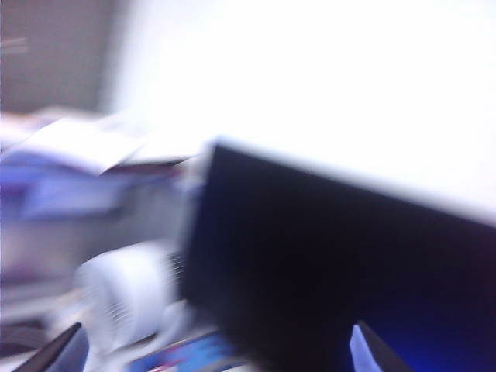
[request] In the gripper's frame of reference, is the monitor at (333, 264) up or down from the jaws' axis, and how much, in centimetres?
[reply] 25.2 centimeters down
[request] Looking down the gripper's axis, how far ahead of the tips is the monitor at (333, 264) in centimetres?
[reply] 28.3 centimeters
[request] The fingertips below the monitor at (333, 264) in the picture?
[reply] yes
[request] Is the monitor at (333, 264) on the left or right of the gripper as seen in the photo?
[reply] right
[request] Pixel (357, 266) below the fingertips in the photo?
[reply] no
